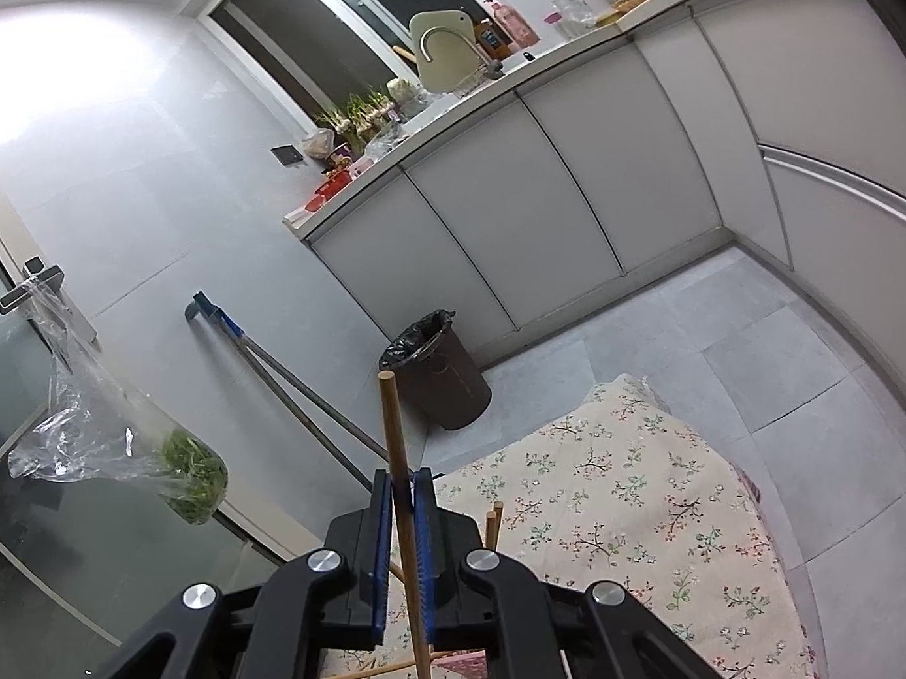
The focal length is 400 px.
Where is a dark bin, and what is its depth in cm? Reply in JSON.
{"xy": [437, 377], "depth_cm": 116.2}
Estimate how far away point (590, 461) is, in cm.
49.6
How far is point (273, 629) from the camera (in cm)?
5.8
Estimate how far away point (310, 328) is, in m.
1.10
